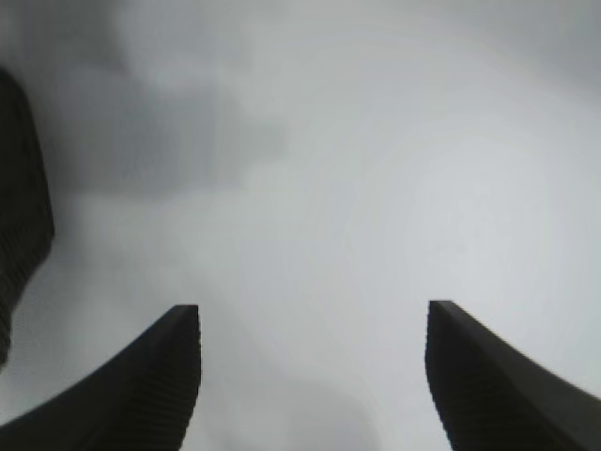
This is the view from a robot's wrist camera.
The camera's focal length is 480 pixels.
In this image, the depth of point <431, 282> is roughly 31.0 cm.
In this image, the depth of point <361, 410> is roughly 33.4 cm.
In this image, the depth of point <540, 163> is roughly 29.1 cm.
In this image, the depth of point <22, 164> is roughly 25.4 cm.
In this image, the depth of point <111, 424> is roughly 7.0 cm.
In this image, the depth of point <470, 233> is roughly 30.2 cm.
